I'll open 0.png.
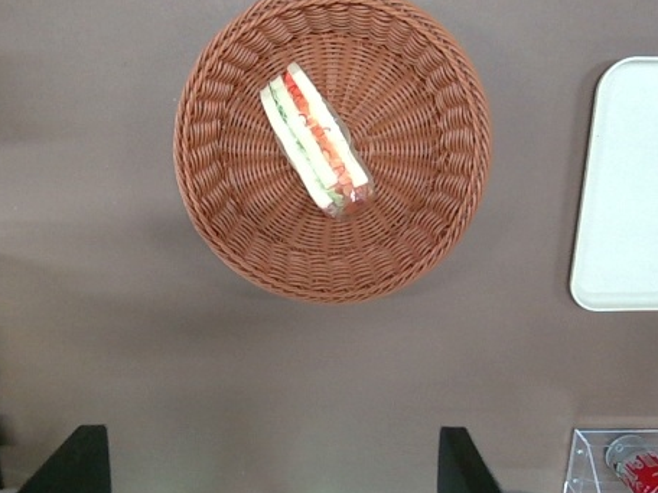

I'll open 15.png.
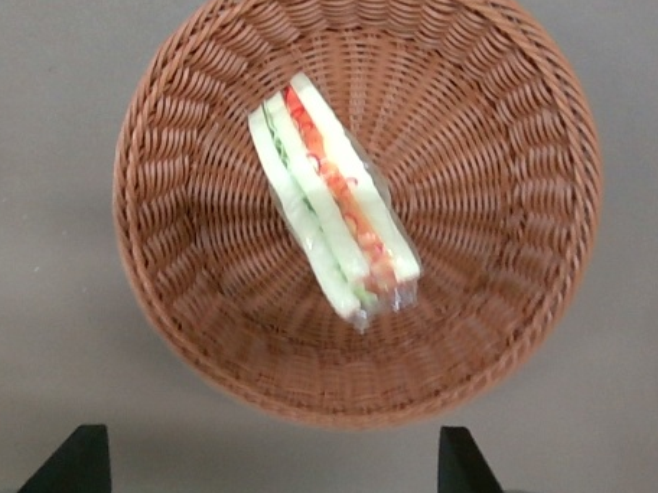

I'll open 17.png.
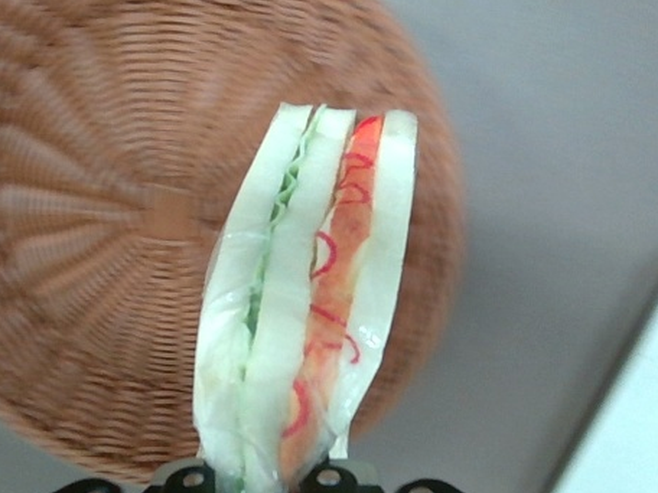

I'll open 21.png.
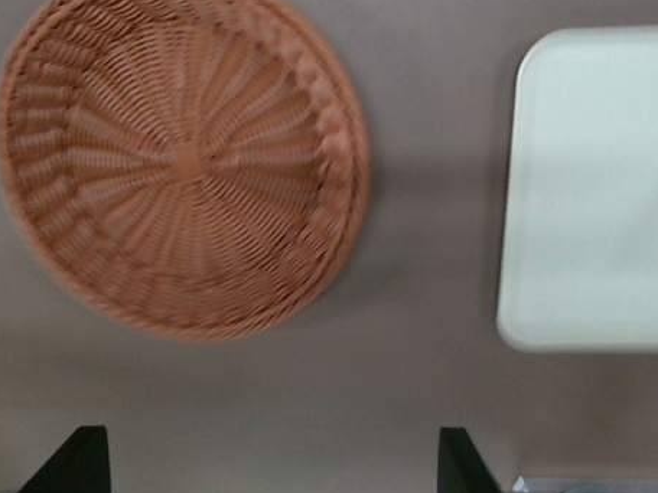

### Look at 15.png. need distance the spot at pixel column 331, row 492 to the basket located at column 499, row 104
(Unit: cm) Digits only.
32.3

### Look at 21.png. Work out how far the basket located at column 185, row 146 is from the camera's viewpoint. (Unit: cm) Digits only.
46.7

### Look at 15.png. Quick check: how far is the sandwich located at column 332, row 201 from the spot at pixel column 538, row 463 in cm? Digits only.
30.3

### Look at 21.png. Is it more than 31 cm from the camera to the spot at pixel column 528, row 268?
Yep

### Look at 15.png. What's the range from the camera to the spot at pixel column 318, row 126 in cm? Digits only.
31.2

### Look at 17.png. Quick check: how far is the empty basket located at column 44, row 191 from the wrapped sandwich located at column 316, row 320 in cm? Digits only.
24.1

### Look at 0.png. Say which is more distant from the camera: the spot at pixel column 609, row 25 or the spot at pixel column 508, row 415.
spot at pixel column 508, row 415

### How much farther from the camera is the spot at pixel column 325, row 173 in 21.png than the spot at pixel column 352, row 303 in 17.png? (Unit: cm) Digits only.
30.8

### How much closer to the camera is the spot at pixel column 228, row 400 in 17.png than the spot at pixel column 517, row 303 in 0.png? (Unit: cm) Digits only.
49.4

